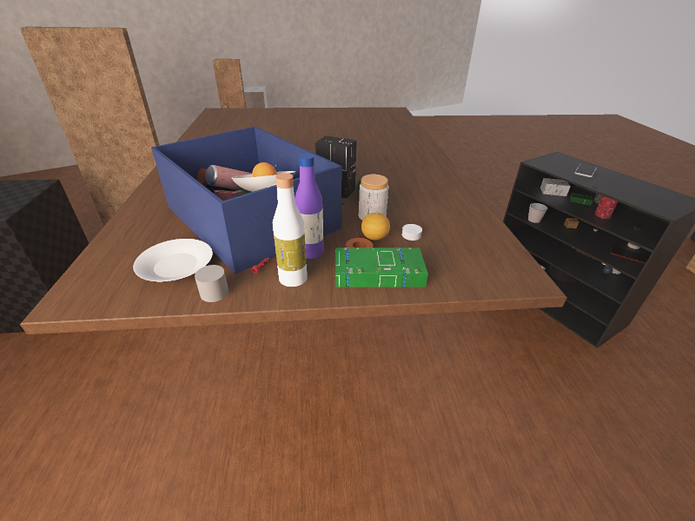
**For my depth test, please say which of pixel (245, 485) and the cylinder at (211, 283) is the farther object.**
Pixel (245, 485).

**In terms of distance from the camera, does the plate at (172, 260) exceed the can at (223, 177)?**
No.

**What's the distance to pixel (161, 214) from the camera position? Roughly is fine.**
102 cm.

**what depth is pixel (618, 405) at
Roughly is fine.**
157 cm.

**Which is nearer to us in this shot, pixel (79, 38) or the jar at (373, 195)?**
The jar at (373, 195).

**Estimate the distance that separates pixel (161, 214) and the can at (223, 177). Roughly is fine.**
21 cm.

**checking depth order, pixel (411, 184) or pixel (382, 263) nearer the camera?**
Pixel (382, 263).

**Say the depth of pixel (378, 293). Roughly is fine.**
76 cm.

